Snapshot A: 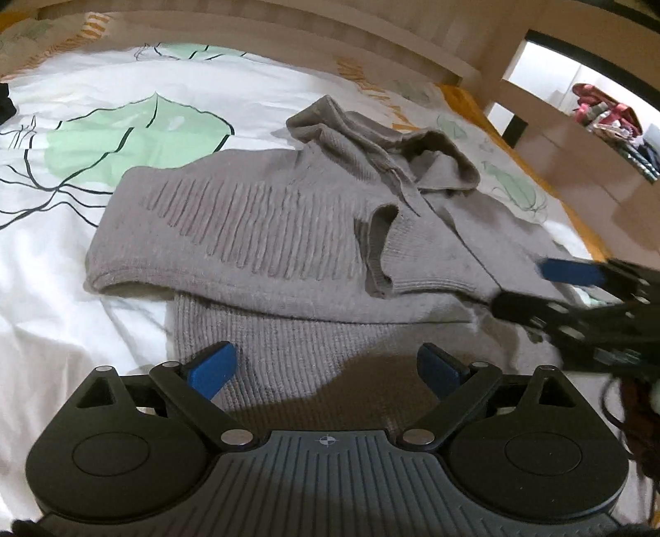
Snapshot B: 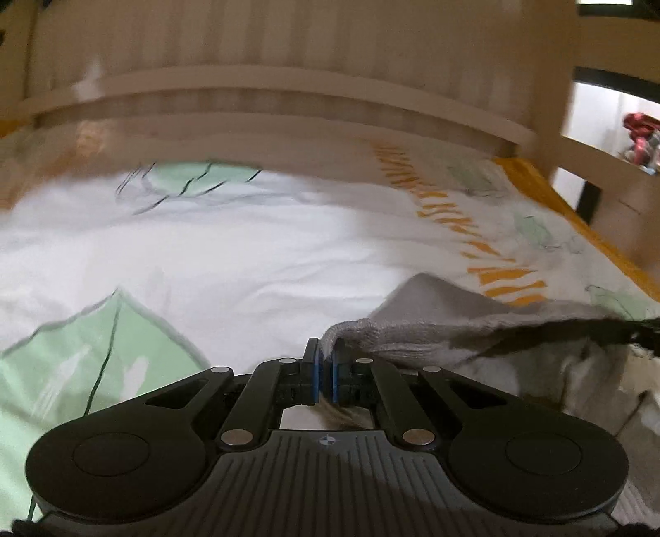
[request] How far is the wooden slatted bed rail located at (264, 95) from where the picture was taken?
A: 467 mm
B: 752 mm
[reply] B
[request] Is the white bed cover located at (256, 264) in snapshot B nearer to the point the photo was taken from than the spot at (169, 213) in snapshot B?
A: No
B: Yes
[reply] B
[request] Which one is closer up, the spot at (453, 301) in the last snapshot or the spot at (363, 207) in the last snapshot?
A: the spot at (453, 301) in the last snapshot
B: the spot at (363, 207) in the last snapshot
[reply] A
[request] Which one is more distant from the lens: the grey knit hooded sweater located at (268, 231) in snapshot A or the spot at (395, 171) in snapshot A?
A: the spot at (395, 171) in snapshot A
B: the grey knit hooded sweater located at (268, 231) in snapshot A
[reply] A
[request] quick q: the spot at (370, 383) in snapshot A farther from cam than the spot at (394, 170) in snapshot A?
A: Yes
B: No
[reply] B
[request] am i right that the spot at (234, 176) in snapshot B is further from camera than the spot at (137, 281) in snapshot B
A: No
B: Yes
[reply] B
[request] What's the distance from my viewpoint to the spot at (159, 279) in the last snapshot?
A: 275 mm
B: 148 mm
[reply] A
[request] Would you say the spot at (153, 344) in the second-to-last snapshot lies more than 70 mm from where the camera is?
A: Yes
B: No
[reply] A
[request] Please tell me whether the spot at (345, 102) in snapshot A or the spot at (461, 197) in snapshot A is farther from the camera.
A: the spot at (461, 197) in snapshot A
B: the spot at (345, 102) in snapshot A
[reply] B
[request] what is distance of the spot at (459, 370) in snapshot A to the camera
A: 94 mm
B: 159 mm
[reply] A
